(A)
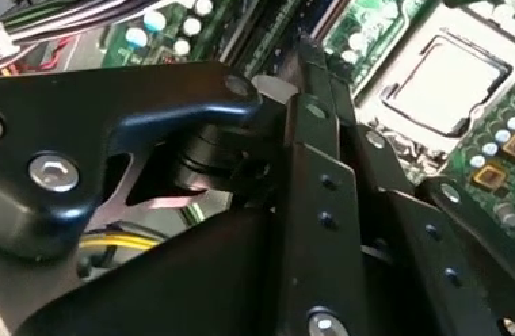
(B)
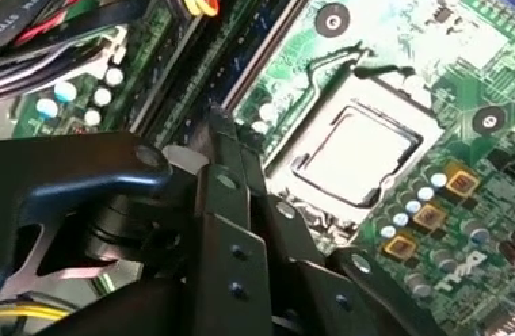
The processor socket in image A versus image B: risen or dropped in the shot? Risen.
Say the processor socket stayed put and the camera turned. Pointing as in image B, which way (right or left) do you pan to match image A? Left.
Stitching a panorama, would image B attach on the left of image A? No.
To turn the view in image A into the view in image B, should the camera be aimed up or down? Up.
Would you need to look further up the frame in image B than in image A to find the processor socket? No.
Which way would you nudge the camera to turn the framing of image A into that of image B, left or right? Right.
